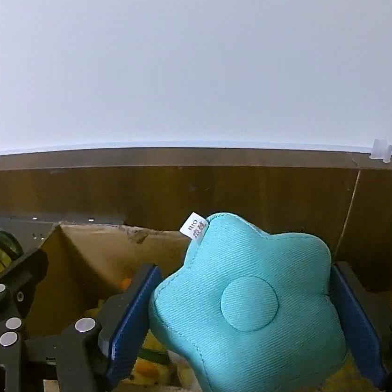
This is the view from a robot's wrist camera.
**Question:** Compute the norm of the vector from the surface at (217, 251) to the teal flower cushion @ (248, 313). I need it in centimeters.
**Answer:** 2.6 centimeters

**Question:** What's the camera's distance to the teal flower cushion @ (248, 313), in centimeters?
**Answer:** 9.0 centimeters

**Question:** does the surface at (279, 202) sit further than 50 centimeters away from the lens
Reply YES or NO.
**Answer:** NO

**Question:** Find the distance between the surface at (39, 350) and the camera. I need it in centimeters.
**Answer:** 7.1 centimeters

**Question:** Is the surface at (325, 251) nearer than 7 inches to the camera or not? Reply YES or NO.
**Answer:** YES

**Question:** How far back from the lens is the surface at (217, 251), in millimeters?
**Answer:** 105 millimeters

